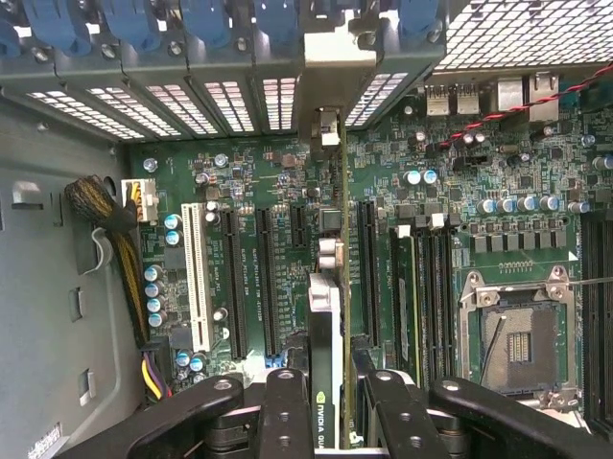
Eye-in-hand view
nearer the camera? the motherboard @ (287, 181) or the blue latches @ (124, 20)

the blue latches

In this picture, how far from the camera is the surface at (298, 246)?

around 8.7 in

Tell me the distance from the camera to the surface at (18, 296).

around 5.2 in

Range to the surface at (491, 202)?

around 9.0 in

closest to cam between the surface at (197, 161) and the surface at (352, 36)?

the surface at (352, 36)

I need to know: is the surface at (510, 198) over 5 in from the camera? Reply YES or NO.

YES

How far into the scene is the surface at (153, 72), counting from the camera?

around 4.7 in

